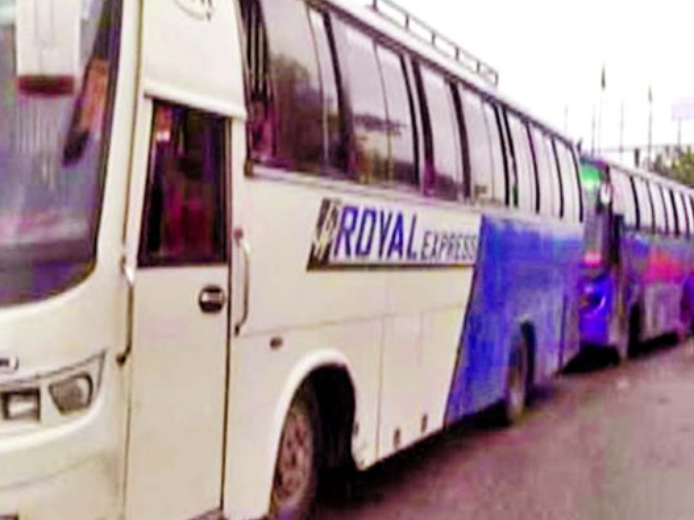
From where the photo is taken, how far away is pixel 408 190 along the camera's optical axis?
7.21 meters

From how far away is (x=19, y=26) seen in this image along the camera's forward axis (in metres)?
3.46

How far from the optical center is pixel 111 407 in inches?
154

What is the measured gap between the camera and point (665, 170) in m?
70.1

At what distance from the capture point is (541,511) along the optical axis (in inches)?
284

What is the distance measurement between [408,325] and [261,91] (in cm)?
267

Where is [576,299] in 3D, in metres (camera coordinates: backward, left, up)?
(-13.81, -2.89, -0.50)

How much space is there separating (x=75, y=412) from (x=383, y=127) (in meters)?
3.52

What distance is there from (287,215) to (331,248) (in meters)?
0.63

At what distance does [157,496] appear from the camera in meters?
4.22

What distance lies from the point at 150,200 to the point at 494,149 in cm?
589

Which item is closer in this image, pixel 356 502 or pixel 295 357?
pixel 295 357

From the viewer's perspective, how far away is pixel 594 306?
52.7 feet

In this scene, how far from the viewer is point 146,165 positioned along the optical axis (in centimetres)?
414

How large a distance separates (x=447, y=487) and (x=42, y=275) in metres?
4.72

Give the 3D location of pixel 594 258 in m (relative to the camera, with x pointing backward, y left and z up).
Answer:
(-15.85, -3.59, 0.02)

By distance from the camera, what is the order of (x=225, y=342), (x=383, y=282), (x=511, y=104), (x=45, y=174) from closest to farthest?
(x=45, y=174)
(x=225, y=342)
(x=383, y=282)
(x=511, y=104)

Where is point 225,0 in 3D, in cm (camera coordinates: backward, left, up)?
(-486, 55, 118)

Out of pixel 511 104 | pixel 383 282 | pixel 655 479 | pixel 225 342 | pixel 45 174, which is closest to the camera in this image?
pixel 45 174

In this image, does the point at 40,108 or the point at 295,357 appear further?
the point at 295,357

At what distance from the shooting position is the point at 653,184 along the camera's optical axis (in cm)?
2067

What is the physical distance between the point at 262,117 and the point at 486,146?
457cm

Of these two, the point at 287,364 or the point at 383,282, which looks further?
the point at 383,282
